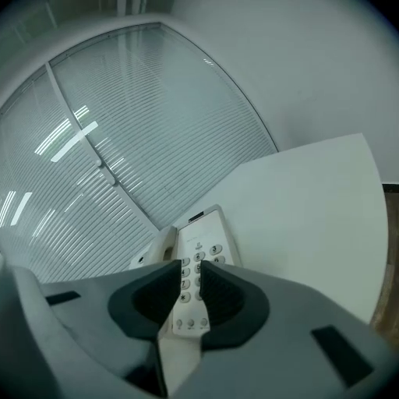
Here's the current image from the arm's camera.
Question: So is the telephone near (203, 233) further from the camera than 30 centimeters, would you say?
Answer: No

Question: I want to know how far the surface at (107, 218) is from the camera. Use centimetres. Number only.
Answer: 44.2

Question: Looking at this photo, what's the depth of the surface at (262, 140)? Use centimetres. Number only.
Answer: 80.7

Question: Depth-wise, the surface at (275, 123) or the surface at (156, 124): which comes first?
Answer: surface at (156, 124)

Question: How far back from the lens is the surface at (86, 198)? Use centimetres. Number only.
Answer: 39.8

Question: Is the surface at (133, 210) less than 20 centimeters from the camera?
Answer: No

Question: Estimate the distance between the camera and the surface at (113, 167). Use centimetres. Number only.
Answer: 44.6

